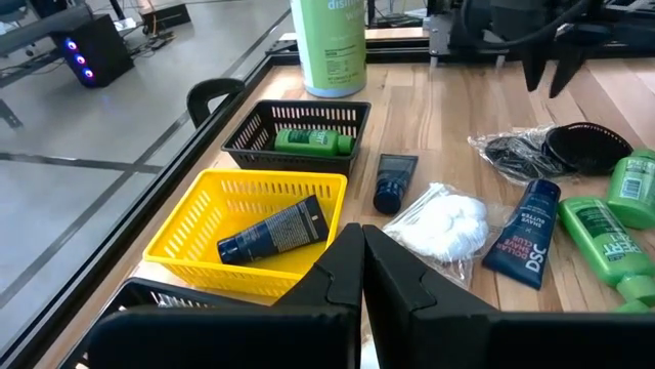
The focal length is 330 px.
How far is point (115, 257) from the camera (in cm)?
33.8
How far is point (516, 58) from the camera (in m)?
0.555
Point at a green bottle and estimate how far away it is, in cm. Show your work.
Pixel: (621, 265)
Edge pixels: (591, 266), (629, 236)
Apparent size = sqrt((629 - 591)^2 + (266 - 236)^2) = 48 px
True size ≈ 3.8 cm
Distance = focal length * true size / apparent size = 330 * 3.8 / 48 = 26.1 cm
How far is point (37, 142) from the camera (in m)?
2.340
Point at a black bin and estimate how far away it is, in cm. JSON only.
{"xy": [276, 114], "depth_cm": 44.7}
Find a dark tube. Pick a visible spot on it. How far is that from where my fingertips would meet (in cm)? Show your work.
Where the fingertips would meet: pixel (360, 245), depth ≈ 11.0 cm
Dark tube: pixel (396, 167), depth ≈ 37.4 cm
Ahead = object depth - fingertip depth = 37.4 - 11.0 = 26.4 cm
Right of the fingertips ≈ 6.5 cm
Down from the fingertips ≈ -4.1 cm
Straight-line distance = sqrt(ahead^2 + right^2 + down^2) = sqrt(26.4^2 + 6.5^2 + (-4.1)^2) = 27.5 cm
